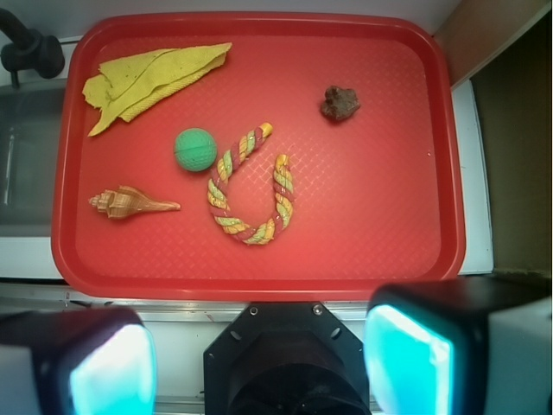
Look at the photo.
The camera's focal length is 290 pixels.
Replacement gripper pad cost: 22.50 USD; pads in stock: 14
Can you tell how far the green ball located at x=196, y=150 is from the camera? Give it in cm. About 25.0 centimeters.
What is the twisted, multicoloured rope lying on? The rope is lying on a red tray.
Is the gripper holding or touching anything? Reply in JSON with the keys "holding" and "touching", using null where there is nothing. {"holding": null, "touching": null}
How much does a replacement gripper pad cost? A replacement gripper pad costs 22.50 USD.
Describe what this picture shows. A robot gripper is positioned at the edge of a red tray that holds a yellow cloth, a green ball, a spiral shell, a twisted rope and a small dark brown lump.
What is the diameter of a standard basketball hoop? A standard basketball hoop is 18 inches, or about 46 centimetres, in diameter.
